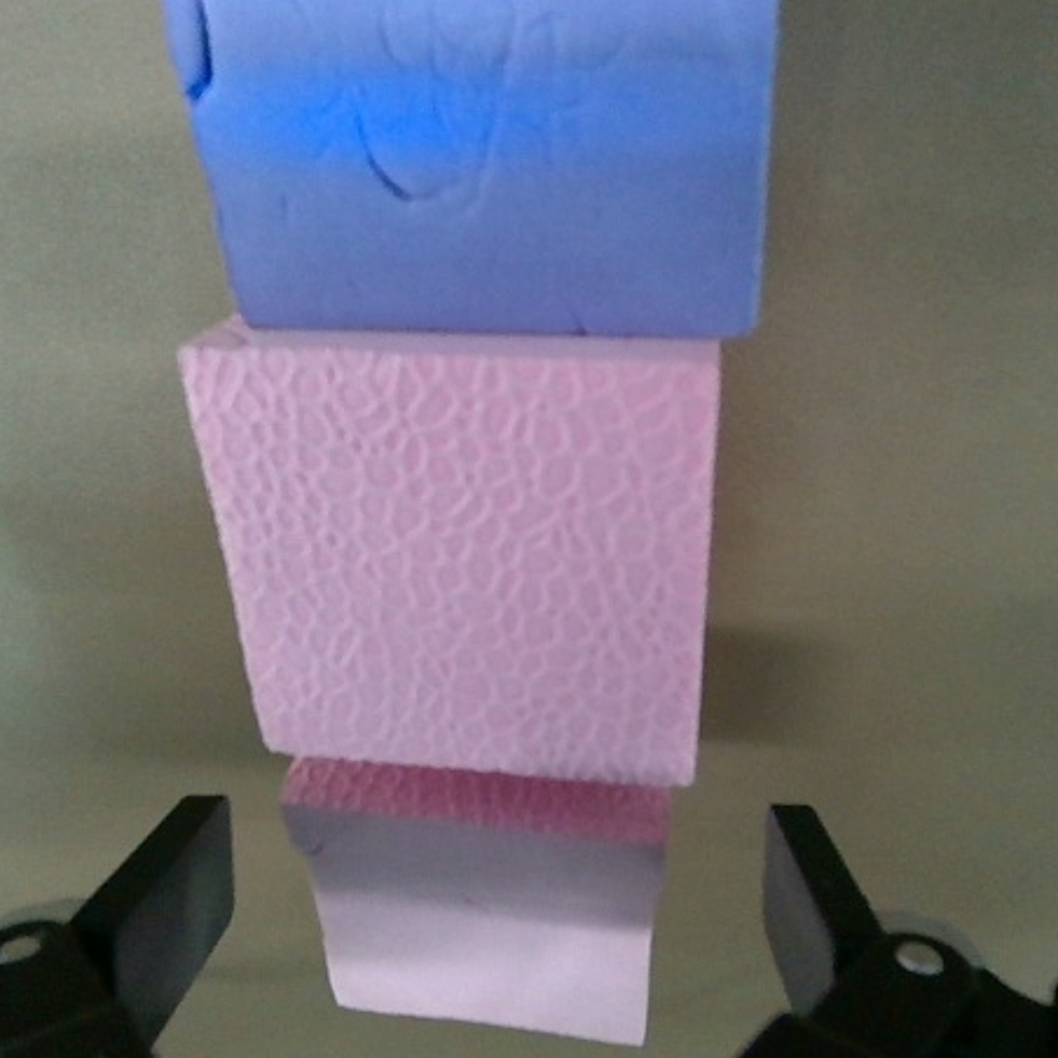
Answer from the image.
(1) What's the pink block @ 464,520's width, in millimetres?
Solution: 62 mm.
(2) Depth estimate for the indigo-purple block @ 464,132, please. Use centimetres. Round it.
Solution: 9 cm.
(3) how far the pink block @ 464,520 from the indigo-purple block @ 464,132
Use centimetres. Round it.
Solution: 4 cm.
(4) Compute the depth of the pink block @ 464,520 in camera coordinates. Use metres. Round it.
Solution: 0.11 m.
